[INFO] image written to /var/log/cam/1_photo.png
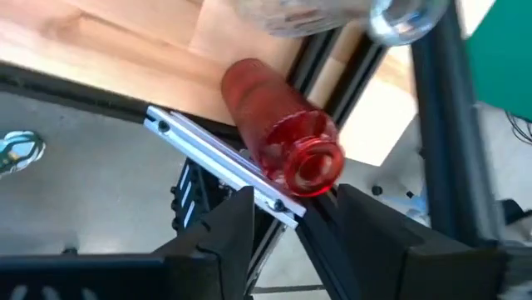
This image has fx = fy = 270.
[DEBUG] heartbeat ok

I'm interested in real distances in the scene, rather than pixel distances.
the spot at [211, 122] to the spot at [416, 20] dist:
0.19 m
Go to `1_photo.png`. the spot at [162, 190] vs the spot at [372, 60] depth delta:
1.04 m
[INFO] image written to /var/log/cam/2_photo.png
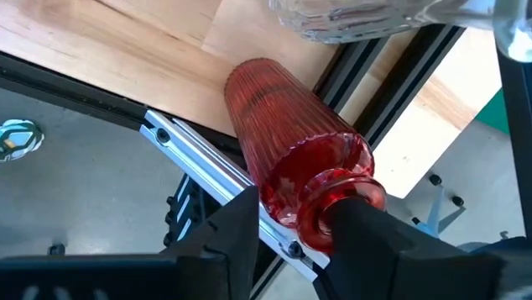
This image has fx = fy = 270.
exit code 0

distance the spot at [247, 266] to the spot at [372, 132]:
0.18 m
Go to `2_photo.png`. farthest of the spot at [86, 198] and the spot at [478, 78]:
the spot at [86, 198]
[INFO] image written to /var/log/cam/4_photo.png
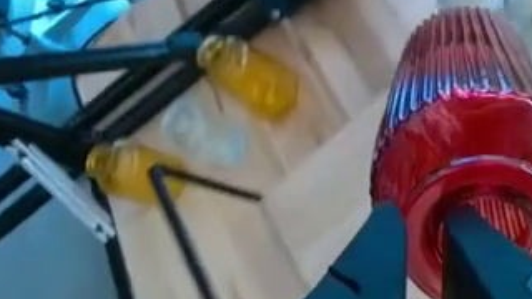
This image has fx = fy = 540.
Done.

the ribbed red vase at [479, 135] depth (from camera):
0.11 m
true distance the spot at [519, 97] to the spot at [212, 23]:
0.61 m
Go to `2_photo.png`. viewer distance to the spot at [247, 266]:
0.08 m
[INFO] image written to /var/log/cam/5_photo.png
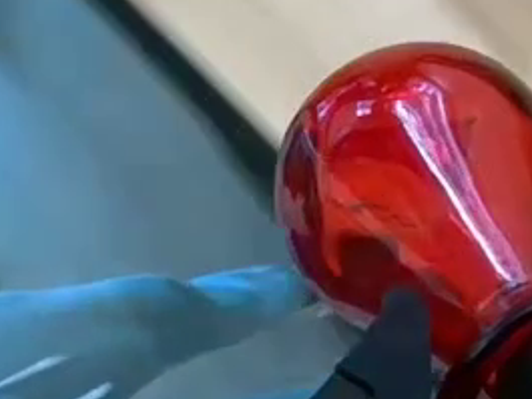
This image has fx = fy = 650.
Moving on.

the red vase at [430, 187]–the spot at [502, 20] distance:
0.17 m
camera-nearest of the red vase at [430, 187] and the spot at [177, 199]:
the red vase at [430, 187]
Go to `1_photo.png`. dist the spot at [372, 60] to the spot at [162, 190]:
1.24 m
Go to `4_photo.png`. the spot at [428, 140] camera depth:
0.11 m
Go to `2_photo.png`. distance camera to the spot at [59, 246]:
1.27 m
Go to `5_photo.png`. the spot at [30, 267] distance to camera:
1.97 m
